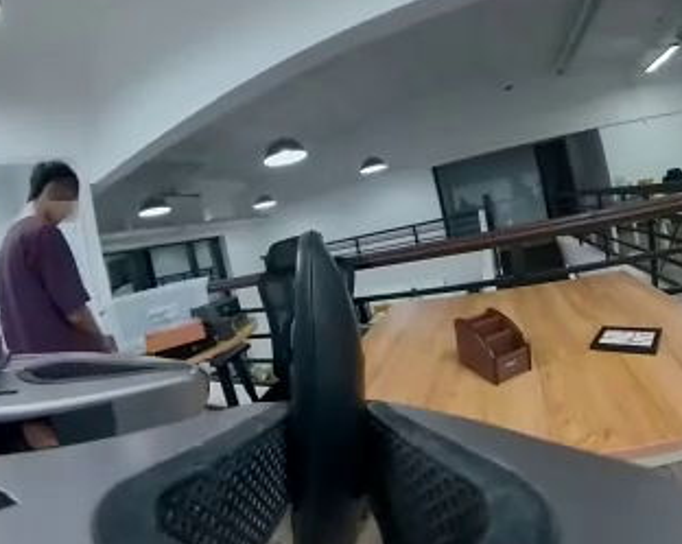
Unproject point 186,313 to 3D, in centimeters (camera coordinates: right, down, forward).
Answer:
(-90.5, 25.8, 184.0)

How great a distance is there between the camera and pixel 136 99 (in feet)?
7.631

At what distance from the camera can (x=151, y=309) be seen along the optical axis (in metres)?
1.749

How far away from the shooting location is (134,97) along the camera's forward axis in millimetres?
2344

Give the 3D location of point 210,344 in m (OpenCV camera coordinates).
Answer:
(-0.614, 0.351, 1.501)

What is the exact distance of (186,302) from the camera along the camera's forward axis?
1.860 metres

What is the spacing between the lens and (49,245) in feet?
3.052

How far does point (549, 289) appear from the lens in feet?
4.003

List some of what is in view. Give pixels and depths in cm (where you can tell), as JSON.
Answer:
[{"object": "person", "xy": [38, 289], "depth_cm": 92.0}, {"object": "remote", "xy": [324, 420]}]

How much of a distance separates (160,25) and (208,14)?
62.3 cm

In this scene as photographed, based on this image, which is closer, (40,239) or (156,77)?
(40,239)

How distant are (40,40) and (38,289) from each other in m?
3.038

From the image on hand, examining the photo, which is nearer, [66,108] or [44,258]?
[44,258]

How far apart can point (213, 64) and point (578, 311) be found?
2.456 m

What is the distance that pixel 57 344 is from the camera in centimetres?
96.1

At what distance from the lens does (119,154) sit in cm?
250.5

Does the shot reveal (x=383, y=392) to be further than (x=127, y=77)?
No

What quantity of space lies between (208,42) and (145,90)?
0.810m
